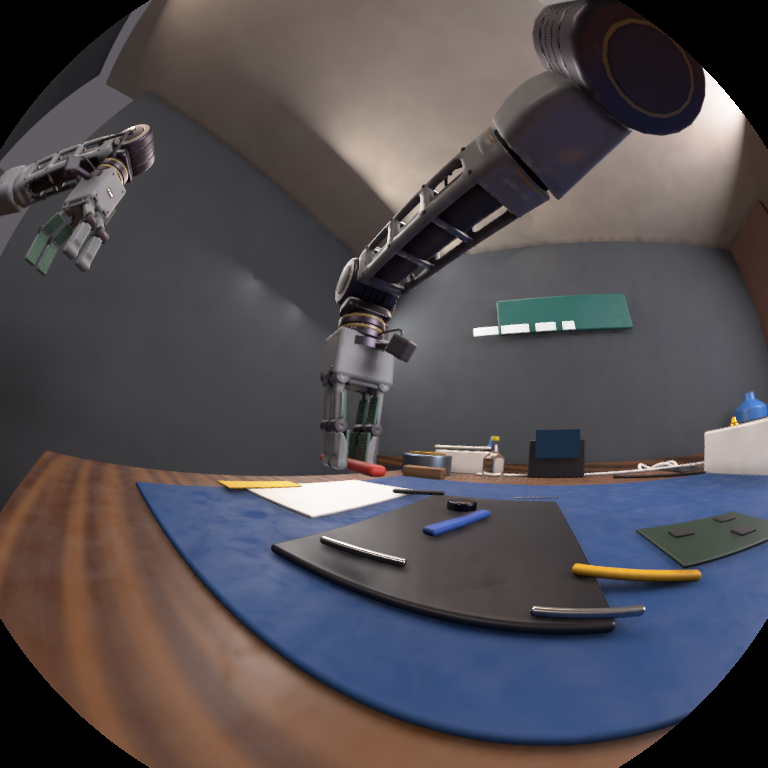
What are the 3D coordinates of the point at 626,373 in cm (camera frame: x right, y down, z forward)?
(171.9, -7.4, 137.9)

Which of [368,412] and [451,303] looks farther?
[451,303]

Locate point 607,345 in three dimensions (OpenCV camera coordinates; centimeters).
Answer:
(162.8, -28.0, 149.1)

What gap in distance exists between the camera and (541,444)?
1077 millimetres

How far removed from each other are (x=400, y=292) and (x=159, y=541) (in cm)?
38.9

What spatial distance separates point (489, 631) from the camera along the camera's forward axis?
107 millimetres

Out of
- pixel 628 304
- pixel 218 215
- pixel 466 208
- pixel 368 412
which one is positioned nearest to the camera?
pixel 466 208

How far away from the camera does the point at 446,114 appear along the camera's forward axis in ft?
3.244

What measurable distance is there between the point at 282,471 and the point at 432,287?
1.981 m

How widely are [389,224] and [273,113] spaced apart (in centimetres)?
178.0

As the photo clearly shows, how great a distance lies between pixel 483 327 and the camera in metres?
2.030

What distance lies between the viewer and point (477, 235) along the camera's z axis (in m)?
0.226

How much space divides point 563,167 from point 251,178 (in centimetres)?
212.6

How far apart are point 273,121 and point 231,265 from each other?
3.338 ft

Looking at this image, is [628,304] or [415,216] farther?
[628,304]

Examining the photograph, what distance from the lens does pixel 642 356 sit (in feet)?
4.342

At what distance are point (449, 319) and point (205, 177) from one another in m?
2.144

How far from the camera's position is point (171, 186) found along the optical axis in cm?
90.7

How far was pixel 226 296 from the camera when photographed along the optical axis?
135.6cm

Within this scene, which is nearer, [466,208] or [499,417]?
[466,208]

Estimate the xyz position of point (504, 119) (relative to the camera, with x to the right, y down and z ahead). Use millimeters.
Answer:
(87, -191, 115)

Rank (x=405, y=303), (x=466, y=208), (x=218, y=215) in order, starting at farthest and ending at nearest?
(x=405, y=303) > (x=218, y=215) > (x=466, y=208)

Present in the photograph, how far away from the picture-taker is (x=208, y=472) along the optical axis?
121.9 centimetres
